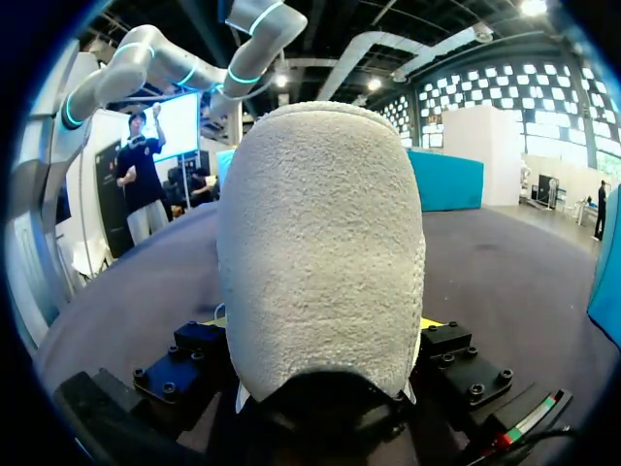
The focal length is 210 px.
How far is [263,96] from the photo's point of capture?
5.62 meters

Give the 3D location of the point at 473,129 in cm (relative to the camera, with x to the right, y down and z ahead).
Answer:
(360.6, -261.6, 339.7)

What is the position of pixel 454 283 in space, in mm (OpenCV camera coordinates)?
(130, 45, 170)

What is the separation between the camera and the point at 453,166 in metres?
0.41

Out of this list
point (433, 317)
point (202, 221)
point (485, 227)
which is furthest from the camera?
point (202, 221)

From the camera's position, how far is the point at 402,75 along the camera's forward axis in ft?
14.29

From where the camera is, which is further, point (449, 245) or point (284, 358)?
point (449, 245)

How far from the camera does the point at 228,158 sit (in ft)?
9.01

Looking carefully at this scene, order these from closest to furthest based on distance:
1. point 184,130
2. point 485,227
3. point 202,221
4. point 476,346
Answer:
point 476,346 < point 485,227 < point 202,221 < point 184,130

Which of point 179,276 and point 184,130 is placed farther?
point 184,130

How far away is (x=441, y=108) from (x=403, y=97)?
1728mm

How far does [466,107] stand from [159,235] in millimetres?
6069

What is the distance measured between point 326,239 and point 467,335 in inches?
2.80

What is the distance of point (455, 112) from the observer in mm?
3713

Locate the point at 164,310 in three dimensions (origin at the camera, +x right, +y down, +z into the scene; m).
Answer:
(-0.156, 0.070, 0.146)

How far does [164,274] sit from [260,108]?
7.68 metres

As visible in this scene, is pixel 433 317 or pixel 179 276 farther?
pixel 179 276

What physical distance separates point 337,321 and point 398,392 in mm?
38

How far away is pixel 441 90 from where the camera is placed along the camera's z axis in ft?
12.92

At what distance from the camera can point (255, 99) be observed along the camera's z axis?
18.523ft

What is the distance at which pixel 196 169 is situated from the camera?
324.9 cm

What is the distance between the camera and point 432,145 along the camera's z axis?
507.6 cm

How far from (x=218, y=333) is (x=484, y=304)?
0.20m
